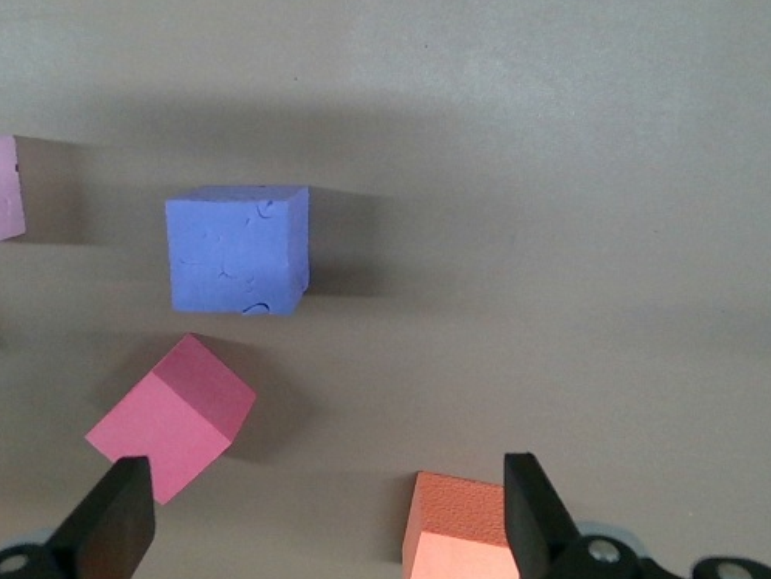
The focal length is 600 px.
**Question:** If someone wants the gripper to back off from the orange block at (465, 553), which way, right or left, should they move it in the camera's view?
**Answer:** left

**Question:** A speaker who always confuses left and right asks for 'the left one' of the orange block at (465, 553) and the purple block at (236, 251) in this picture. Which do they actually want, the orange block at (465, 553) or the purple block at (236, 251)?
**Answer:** the orange block

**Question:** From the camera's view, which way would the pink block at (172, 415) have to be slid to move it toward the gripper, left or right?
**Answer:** right

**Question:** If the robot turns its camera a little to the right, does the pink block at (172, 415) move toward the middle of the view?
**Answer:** no

